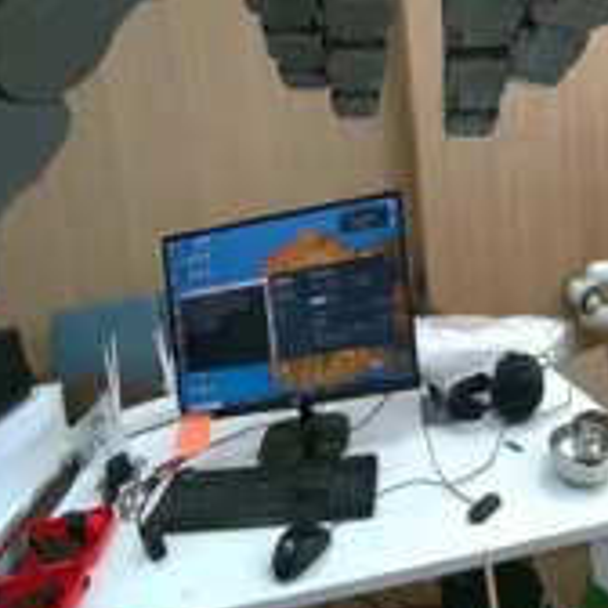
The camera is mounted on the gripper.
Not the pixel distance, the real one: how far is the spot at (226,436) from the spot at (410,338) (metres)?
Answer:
0.504
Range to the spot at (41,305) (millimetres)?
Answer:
2827
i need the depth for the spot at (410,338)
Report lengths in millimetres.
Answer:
1056
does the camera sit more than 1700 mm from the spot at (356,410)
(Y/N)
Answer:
N
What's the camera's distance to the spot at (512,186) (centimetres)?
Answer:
246.4
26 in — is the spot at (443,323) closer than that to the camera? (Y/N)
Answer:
N
